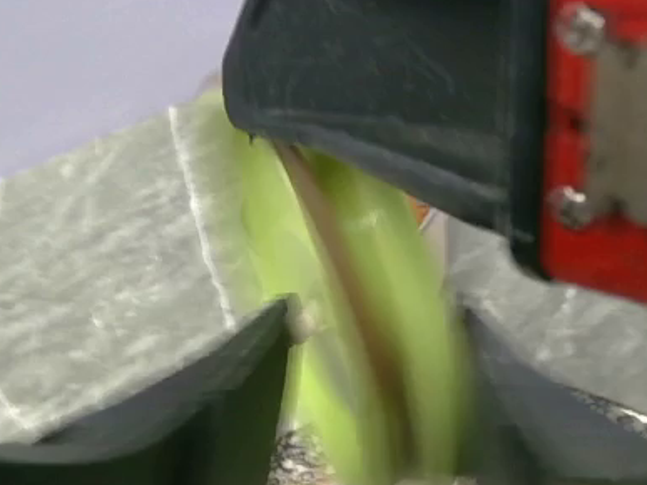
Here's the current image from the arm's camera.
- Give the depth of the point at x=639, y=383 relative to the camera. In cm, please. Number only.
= 31.0
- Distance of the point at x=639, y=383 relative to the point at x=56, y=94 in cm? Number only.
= 48.7
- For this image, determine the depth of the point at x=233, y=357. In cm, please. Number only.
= 11.1
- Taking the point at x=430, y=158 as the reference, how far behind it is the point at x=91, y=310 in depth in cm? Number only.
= 35.4
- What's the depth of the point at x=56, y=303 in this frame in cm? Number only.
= 43.9
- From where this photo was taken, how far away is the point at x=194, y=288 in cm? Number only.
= 42.5
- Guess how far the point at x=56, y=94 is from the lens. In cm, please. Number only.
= 55.8
